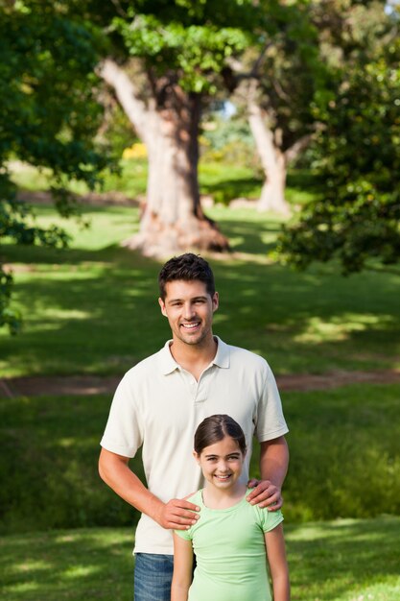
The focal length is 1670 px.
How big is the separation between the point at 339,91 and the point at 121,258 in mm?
24619

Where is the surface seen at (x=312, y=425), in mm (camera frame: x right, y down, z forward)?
(1811, 2020, 26883)

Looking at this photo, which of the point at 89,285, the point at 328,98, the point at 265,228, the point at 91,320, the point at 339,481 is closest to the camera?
the point at 339,481

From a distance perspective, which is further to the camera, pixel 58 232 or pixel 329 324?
pixel 329 324

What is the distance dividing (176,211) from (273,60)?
19.8 meters

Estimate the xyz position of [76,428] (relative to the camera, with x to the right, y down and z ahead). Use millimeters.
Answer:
(-1961, 2030, 26406)

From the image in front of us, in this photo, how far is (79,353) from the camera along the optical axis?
3567 cm

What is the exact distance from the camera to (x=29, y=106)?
25.5 meters

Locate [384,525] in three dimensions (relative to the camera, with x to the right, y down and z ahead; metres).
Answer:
(2.04, 2.50, 18.49)

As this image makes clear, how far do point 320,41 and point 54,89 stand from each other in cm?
4275

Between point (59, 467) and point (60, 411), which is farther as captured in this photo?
point (60, 411)

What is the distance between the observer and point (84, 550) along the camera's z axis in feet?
56.7

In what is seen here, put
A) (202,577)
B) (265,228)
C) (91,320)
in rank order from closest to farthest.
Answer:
(202,577), (91,320), (265,228)

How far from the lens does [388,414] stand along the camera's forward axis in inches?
1106

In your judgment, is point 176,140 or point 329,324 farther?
point 176,140

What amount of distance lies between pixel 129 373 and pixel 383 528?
38.9ft

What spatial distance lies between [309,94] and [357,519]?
58.4ft

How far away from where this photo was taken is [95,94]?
180ft

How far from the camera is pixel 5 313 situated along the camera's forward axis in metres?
21.2

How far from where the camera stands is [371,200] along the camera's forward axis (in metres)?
33.2

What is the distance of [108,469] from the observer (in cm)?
676

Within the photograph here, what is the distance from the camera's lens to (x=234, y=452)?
20.5 feet

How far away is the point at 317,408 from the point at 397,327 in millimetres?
14602
